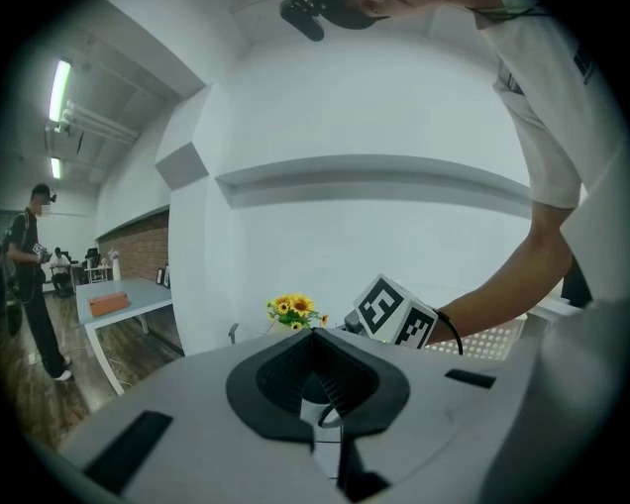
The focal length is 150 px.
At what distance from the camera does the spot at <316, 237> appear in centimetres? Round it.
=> 76
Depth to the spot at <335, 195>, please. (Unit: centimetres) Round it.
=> 73
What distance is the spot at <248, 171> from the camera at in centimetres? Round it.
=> 68
